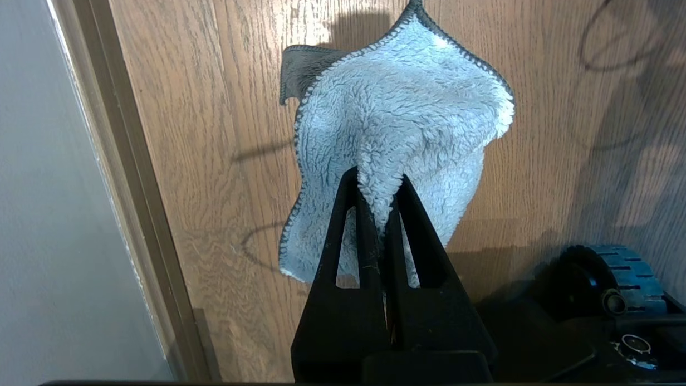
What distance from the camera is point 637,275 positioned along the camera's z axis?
42.2 cm

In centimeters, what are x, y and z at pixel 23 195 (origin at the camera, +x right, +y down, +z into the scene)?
(-27.0, 0.2, 30.5)

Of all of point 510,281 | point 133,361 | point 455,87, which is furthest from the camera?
point 510,281

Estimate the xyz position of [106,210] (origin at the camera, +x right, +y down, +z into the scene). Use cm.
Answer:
(-26.7, 2.0, 40.8)

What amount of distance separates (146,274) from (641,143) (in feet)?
2.18

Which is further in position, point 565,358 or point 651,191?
point 651,191

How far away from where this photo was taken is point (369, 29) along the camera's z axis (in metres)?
0.42

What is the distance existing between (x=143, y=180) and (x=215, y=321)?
0.27 m

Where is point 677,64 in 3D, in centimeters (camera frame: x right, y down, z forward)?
(39.5, -15.2, 43.0)

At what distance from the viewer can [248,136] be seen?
1.527ft

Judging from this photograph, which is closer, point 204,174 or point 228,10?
point 228,10

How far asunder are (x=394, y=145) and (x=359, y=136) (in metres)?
0.01

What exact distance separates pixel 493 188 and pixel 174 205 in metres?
0.44

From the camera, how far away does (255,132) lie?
464mm

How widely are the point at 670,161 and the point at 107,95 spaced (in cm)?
69.6

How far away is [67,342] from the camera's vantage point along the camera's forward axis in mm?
350

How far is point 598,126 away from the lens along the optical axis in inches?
18.12

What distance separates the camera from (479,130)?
0.13 m

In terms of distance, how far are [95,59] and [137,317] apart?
0.31 meters

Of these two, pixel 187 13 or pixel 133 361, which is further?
pixel 133 361

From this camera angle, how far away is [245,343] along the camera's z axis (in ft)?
2.00

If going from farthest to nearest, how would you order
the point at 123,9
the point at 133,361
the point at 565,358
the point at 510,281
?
1. the point at 510,281
2. the point at 133,361
3. the point at 123,9
4. the point at 565,358

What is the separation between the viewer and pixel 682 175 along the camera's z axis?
486 millimetres
